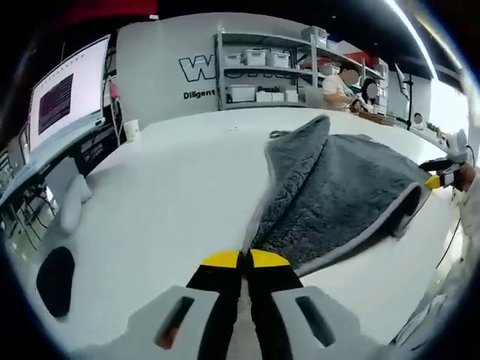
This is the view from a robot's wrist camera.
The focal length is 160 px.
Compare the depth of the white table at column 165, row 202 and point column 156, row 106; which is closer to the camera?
white table at column 165, row 202
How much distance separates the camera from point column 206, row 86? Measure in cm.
259.5
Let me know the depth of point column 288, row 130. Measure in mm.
470
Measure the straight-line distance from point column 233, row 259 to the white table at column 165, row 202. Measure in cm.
14.1
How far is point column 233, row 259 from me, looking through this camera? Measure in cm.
9.4
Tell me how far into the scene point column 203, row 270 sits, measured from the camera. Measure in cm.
8.0
